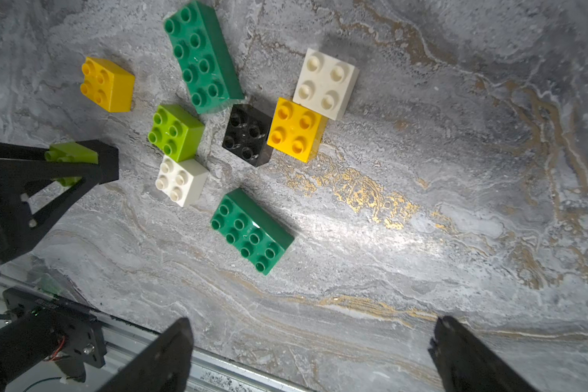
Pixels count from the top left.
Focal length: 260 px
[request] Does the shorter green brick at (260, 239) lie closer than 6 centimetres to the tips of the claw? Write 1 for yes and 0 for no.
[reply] 0
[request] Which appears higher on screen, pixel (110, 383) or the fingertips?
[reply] the fingertips
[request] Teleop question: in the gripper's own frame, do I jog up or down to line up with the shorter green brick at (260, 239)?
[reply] down
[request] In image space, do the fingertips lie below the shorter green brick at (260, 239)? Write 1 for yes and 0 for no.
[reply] 1
